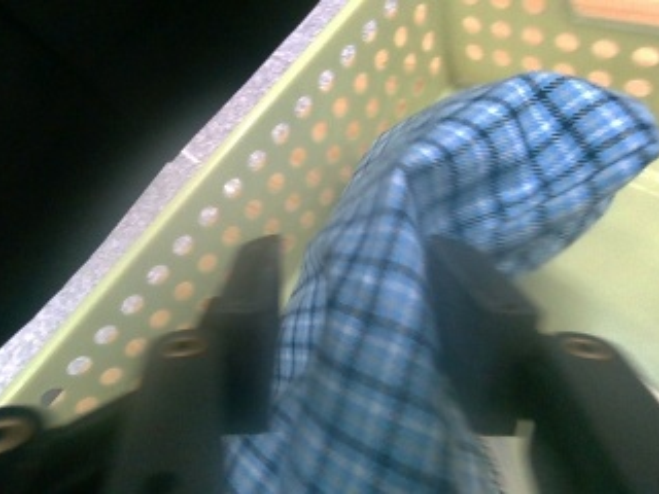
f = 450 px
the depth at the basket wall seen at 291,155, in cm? 19.2 cm
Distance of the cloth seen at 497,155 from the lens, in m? 0.114 m
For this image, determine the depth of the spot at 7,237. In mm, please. 829 mm
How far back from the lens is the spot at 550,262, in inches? 7.3 in
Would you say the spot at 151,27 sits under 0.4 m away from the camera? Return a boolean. false
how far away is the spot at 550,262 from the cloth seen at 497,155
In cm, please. 9.1 cm
